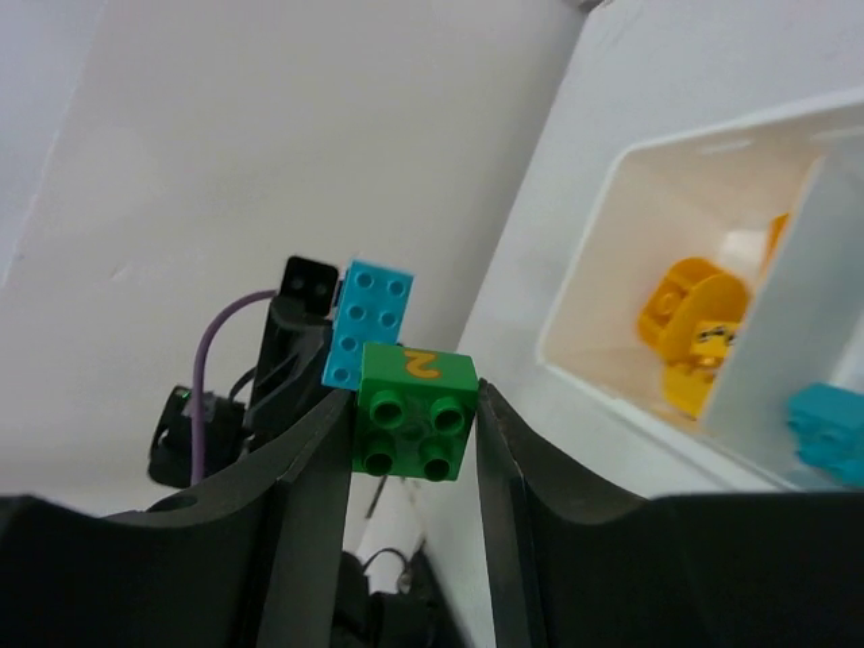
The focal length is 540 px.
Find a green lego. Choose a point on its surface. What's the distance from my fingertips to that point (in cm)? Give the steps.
Where the fingertips would meet: pixel (415, 396), depth ≈ 14.9 cm
Green lego: pixel (419, 394), depth ≈ 13.8 cm
Forward = object depth − fingertip depth = 13.8 − 14.9 = -1.1 cm
Right of the fingertips ≈ 0.1 cm
Down from the fingertips ≈ -0.2 cm
Total distance = √(forward² + right² + down²) = √((-1.1)² + 0.1² + (-0.2)²) = 1.1 cm
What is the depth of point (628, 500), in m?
0.069
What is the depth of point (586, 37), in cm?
69.1
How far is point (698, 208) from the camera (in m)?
0.334
